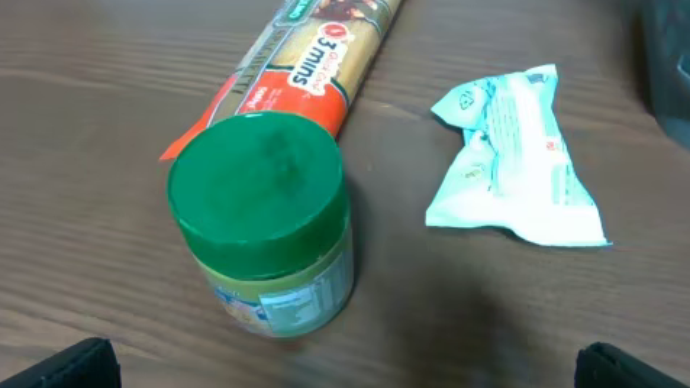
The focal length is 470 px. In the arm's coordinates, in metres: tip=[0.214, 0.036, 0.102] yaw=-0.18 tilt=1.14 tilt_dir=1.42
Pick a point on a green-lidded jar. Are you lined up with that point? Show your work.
Green-lidded jar: at (257, 178)
Going straight down, the gripper lands: below the picture
Offset right in the picture ≈ -0.033 m
Offset up in the picture ≈ 0.079 m
Picture right, in the arm's axes = (cos(yaw), sin(yaw)) = (cos(-0.18), sin(-0.18)) = (0.984, -0.179)
Picture up, in the arm's axes = (-sin(yaw), cos(yaw)) = (0.179, 0.984)
Move = offset right * picture right + offset up * picture up = -0.033 * (0.984, -0.179) + 0.079 * (0.179, 0.984) = (-0.018, 0.084) m
Target = tip + move = (0.214, 0.036) + (-0.018, 0.084) = (0.196, 0.120) m
Distance to move = sqrt((-0.018)^2 + 0.084^2) = 0.086 m
Lined up (within 0.02 m)? 0.086 >= 0.02, so no
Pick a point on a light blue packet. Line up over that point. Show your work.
Light blue packet: at (510, 187)
Going straight down, the gripper lands: below the picture
Offset right in the picture ≈ 0.074 m
Offset up in the picture ≈ 0.112 m
Picture right, in the arm's axes = (cos(yaw), sin(yaw)) = (cos(-0.18), sin(-0.18)) = (0.984, -0.179)
Picture up, in the arm's axes = (-sin(yaw), cos(yaw)) = (0.179, 0.984)
Move = offset right * picture right + offset up * picture up = 0.074 * (0.984, -0.179) + 0.112 * (0.179, 0.984) = (0.093, 0.097) m
Target = tip + move = (0.214, 0.036) + (0.093, 0.097) = (0.307, 0.133) m
Distance to move = sqrt(0.093^2 + 0.097^2) = 0.134 m
Lined up already (within 0.02 m)? 0.134 >= 0.02, so no
